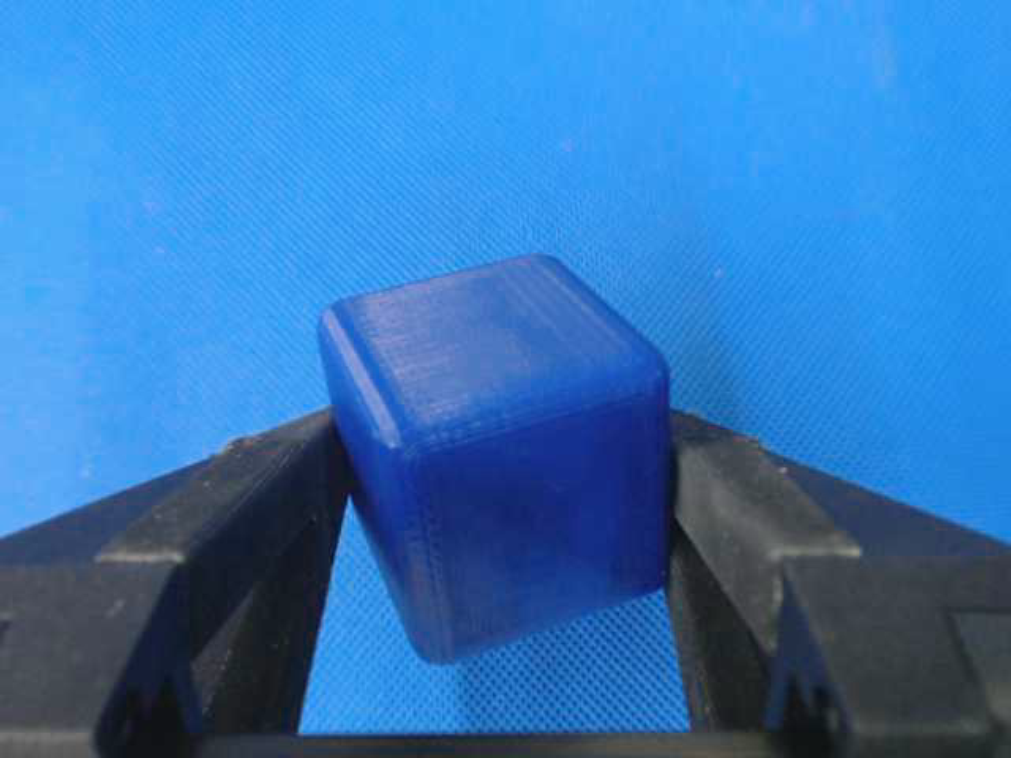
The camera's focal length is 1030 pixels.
From the image, the width of the block near (498, 452) is estimated at 1.5 in.
The camera's distance to the block near (498, 452) comes out to 4.6 in.
